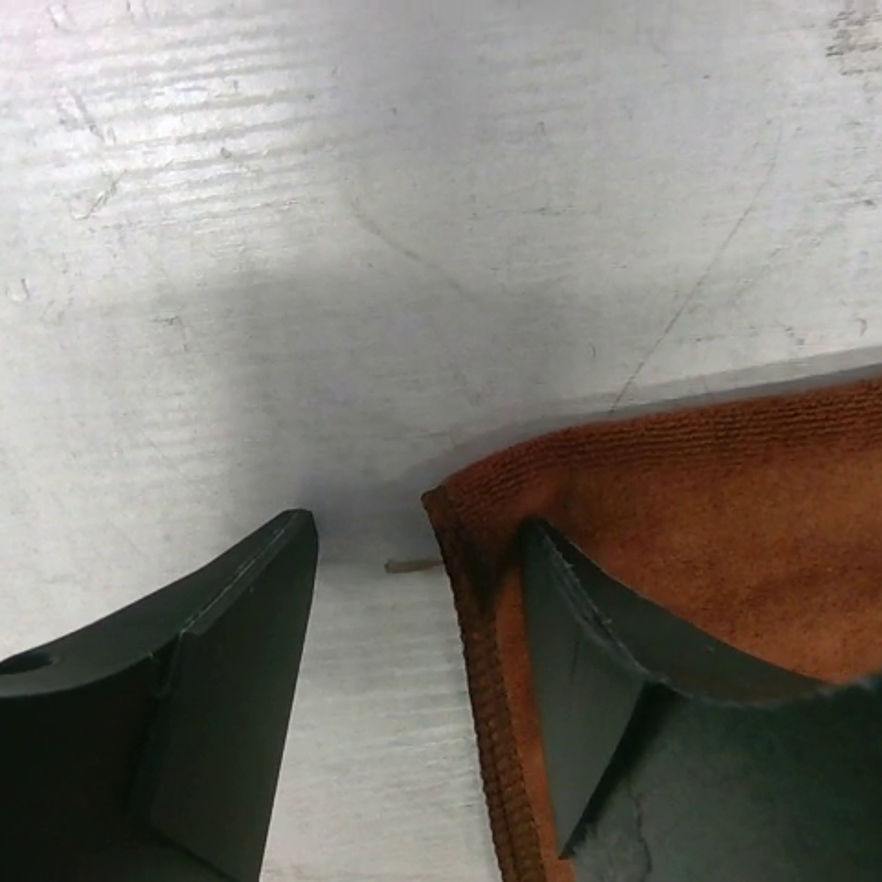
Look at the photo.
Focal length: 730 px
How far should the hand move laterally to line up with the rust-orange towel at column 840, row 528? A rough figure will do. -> Should be 94 millimetres to the right.
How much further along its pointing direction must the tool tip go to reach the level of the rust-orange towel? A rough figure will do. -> Roughly 7 millimetres.
